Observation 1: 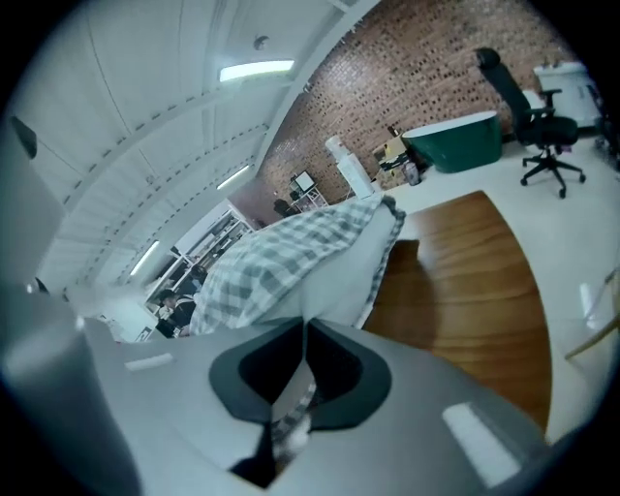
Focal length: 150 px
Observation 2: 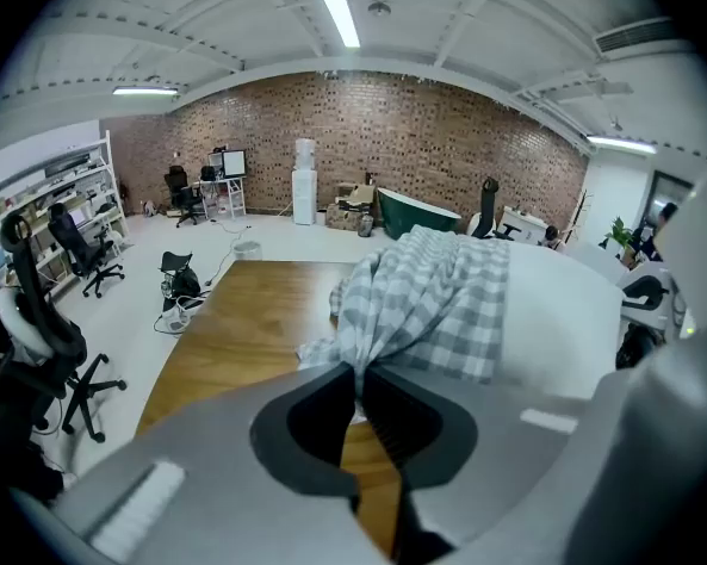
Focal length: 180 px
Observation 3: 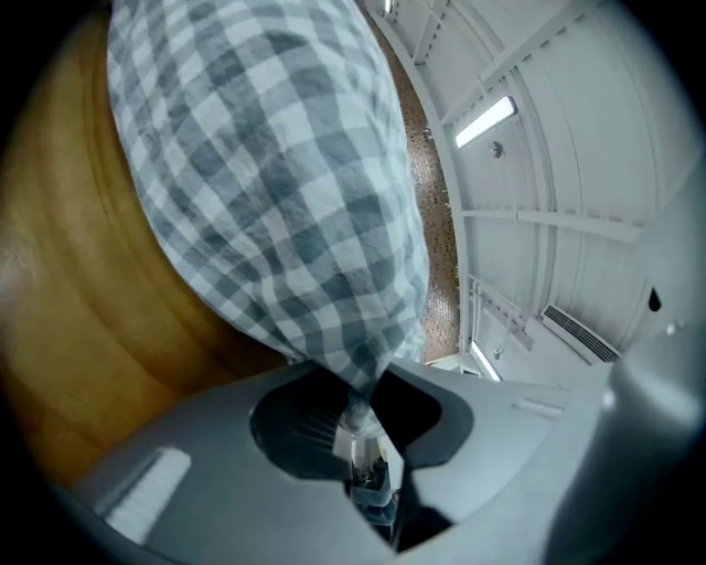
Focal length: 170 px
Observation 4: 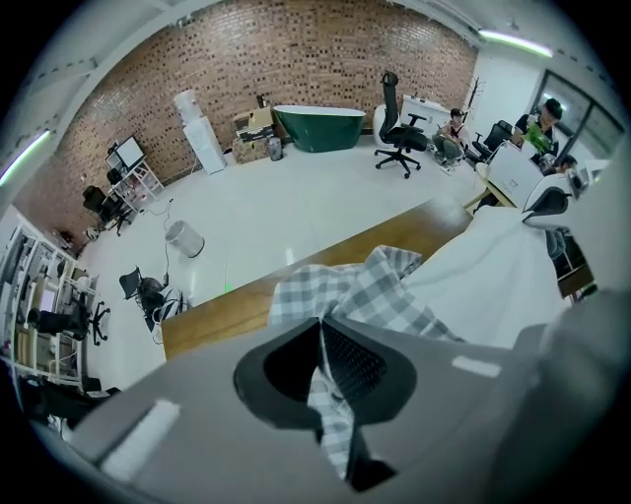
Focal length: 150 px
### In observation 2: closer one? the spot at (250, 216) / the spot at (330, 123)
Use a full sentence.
For the spot at (250, 216) versus the spot at (330, 123), closer to the camera is the spot at (330, 123).

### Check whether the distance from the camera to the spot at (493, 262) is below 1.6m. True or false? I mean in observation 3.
false

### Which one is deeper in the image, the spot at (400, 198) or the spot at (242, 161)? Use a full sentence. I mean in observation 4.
When the spot at (242, 161) and the spot at (400, 198) are compared by camera distance, the farther is the spot at (242, 161).

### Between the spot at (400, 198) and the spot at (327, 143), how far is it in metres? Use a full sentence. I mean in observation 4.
The vector from the spot at (327, 143) to the spot at (400, 198) has a length of 1.28m.

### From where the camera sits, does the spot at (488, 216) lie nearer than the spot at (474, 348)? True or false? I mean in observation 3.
true

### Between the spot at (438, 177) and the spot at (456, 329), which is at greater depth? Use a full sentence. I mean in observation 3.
Comparing the spot at (456, 329) and the spot at (438, 177), the more distant object is the spot at (456, 329).

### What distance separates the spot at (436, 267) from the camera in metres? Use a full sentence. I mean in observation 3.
From the look of it, the spot at (436, 267) is 3.12m from the camera.

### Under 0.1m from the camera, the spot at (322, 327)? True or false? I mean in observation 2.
false

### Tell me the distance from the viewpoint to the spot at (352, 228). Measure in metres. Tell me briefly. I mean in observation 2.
The spot at (352, 228) is at a depth of 2.64m.

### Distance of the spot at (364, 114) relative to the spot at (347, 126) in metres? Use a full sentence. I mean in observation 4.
Taking depth into account, the spot at (347, 126) and the spot at (364, 114) are 0.34m apart.

